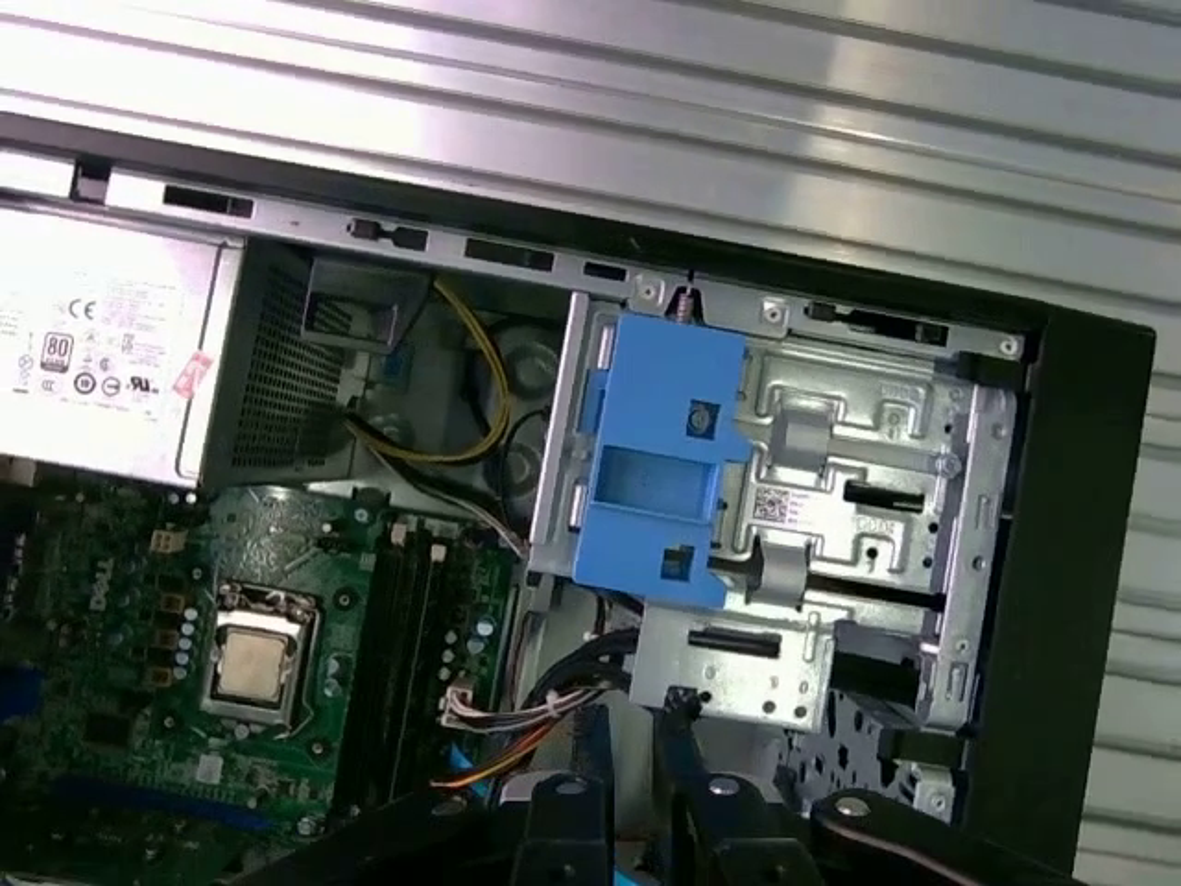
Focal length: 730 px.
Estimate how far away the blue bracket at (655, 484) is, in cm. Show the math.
Physical size ~ 8.1 cm
Edge pixels: (636, 595), (684, 326)
Apparent size = sqrt((684 - 636)**2 + (595 - 326)**2) = 273 px
Depth = focal length * physical size / apparent size = 730 * 8.1 / 273 = 21.7 cm
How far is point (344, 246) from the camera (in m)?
0.219
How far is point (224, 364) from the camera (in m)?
0.227
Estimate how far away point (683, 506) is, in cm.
22.1
